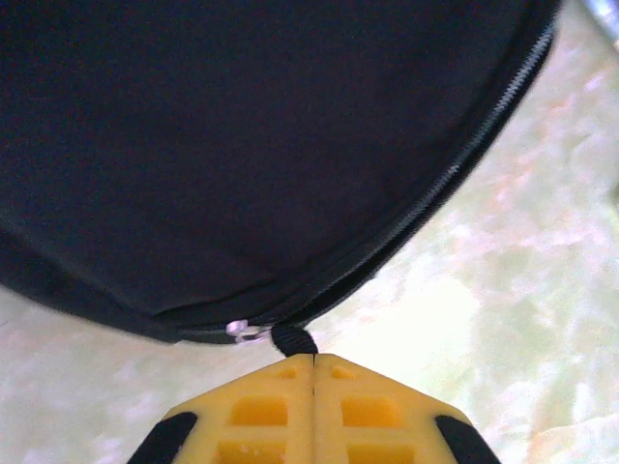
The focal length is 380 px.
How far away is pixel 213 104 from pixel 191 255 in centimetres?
7.0

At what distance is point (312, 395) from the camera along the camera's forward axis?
0.230 feet

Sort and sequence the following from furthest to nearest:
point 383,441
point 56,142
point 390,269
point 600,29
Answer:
1. point 600,29
2. point 390,269
3. point 56,142
4. point 383,441

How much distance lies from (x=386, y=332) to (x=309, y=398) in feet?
0.48

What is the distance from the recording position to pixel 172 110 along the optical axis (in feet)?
0.56

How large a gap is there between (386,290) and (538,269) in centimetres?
10.0

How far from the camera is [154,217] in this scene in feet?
0.55

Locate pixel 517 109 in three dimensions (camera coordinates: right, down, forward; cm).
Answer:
(12.4, -7.3, 22.4)

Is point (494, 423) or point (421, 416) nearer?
point (421, 416)

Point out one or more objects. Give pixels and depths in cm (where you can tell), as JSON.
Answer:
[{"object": "student bag", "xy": [241, 145], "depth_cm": 17.6}, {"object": "silver slider", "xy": [247, 332]}]

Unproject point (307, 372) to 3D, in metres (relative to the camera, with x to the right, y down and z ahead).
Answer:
(-0.001, 0.029, 0.079)

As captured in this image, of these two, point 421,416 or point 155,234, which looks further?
point 155,234

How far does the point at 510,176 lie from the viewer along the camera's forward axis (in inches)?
8.83

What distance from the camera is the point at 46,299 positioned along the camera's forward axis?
167 millimetres

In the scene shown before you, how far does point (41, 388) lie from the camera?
170mm

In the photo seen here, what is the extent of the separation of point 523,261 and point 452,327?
2.39 inches

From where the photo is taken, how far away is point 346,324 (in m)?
0.20

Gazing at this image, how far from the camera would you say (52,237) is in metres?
0.16
